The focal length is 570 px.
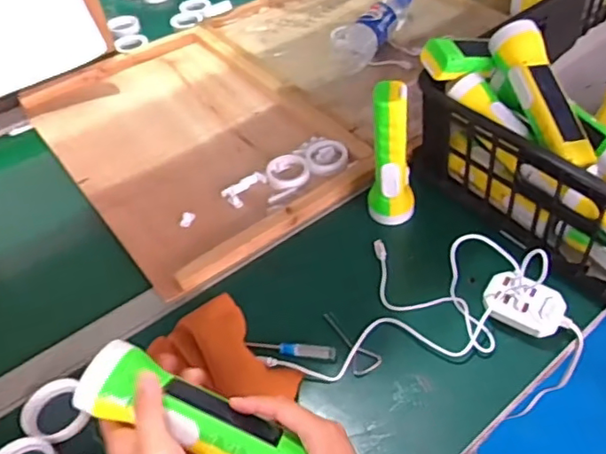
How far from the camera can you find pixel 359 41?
893 mm

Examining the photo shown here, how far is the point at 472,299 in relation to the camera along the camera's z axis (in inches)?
23.41

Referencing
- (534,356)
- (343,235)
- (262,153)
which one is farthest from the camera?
(262,153)

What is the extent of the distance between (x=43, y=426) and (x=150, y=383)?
0.192 meters

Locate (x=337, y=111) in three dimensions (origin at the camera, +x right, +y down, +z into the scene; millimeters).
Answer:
(54, -169, 825)

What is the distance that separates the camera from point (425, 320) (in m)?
0.564

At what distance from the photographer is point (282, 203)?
2.252 feet

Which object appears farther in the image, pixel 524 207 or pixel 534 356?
pixel 524 207

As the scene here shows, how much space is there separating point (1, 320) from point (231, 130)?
1.907ft

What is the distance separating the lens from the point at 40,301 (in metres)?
1.092

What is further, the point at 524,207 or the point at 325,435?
the point at 524,207

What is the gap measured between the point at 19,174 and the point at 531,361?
0.782 meters

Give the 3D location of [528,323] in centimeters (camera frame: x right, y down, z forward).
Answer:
(21.8, 9.3, 52.6)

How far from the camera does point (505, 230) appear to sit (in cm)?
62.9

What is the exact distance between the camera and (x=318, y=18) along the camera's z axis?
3.390 ft

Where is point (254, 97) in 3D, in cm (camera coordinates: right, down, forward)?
(-6.7, -19.3, 85.6)

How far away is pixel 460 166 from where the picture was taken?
648 millimetres

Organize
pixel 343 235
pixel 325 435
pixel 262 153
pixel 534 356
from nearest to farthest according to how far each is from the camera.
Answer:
pixel 325 435 < pixel 534 356 < pixel 343 235 < pixel 262 153

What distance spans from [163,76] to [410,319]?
0.591m

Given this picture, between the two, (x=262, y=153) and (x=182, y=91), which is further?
(x=182, y=91)

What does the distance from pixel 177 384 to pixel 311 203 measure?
11.38 inches

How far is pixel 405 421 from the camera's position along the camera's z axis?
0.505 m

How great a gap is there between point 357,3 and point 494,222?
1.978 feet
